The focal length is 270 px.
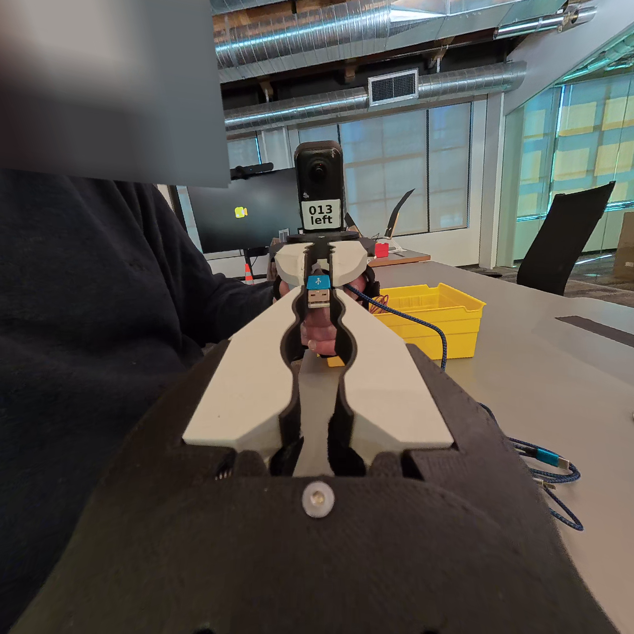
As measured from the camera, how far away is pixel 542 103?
4140 millimetres

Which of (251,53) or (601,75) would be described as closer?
(251,53)

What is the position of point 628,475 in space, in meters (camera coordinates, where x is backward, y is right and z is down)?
(-0.241, 0.282, 0.144)

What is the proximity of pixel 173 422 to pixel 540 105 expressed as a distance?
249.43 inches

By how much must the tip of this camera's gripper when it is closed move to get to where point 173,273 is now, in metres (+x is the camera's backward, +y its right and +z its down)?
(-0.226, -0.204, -0.047)

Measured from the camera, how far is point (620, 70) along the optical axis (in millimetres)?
3753

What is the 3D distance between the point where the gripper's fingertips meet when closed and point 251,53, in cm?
378.7

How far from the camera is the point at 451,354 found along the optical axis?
18.97 inches

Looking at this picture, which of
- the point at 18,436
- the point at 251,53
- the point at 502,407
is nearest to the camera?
the point at 18,436

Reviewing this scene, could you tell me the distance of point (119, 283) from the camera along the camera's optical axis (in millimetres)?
262

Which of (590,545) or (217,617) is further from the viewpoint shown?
(590,545)

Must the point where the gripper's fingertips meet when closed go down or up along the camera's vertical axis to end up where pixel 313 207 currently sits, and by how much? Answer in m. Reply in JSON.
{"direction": "up", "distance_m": 0.096}

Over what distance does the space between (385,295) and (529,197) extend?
18.396 ft

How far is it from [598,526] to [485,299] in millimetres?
726

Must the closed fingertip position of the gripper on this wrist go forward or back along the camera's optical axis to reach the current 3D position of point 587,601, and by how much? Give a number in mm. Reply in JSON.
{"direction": "back", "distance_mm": 111}

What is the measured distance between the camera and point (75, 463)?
7.53 inches

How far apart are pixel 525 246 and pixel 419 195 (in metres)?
2.099

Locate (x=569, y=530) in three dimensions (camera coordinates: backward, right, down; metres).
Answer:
(-0.206, 0.195, 0.165)

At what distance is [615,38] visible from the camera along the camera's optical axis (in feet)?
8.542

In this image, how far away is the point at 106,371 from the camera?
231 millimetres

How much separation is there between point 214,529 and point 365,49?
4052 mm

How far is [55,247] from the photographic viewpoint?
0.217m

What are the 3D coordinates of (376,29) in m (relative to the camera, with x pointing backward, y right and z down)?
(-2.596, 0.585, -2.802)

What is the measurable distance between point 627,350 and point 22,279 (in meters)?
0.777

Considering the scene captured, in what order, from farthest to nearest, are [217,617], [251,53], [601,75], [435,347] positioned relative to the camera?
[601,75] → [251,53] → [435,347] → [217,617]

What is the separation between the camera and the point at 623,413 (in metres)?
0.312

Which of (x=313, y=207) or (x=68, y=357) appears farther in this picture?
(x=313, y=207)
